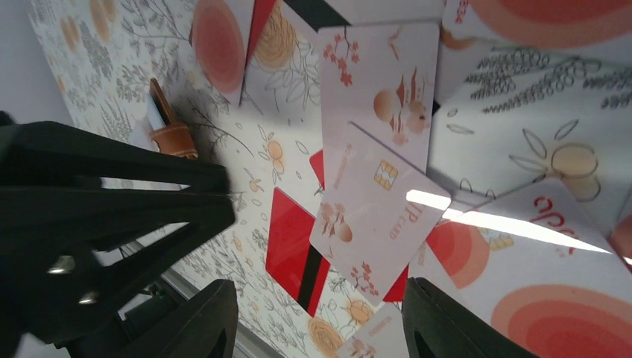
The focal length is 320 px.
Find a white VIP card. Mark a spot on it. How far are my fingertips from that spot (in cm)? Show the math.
Where the fingertips would meet: at (323, 295), depth ≈ 9.5 cm
White VIP card: at (374, 225), depth ≈ 15.0 cm
Forward = object depth - fingertip depth = 15.0 - 9.5 = 5.5 cm
Right of the fingertips ≈ 2.5 cm
Down from the fingertips ≈ -1.3 cm
Straight-line distance = √(forward² + right² + down²) = √(5.5² + 2.5² + (-1.3)²) = 6.2 cm
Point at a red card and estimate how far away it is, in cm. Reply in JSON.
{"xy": [296, 266], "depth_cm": 21.6}
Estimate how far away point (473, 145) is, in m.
0.108
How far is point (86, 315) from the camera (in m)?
0.127
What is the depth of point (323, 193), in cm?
16.9
